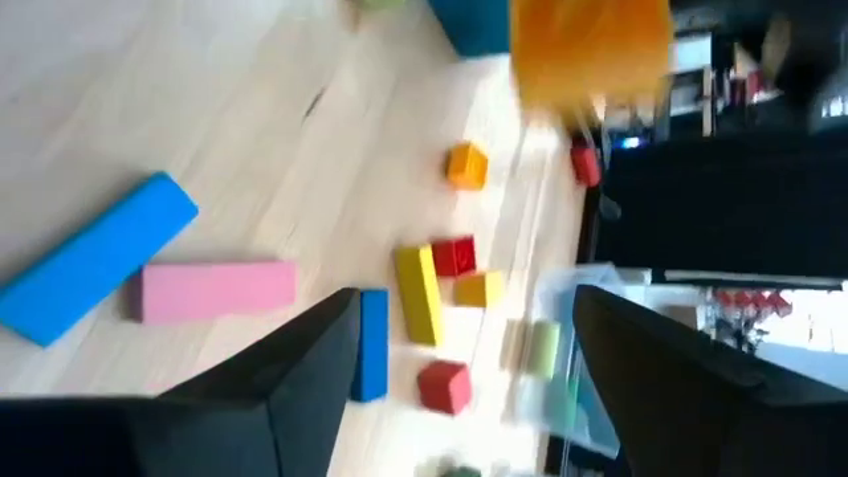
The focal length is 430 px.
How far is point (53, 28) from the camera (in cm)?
16.5
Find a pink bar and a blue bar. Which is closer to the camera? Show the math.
Pink bar: at (219, 289), depth ≈ 20.0 cm
Blue bar: at (93, 255), depth ≈ 16.1 cm
Compare the depths: 16.1 < 20.0
Answer: blue bar
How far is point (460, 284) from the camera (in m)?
0.383
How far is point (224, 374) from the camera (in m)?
0.064
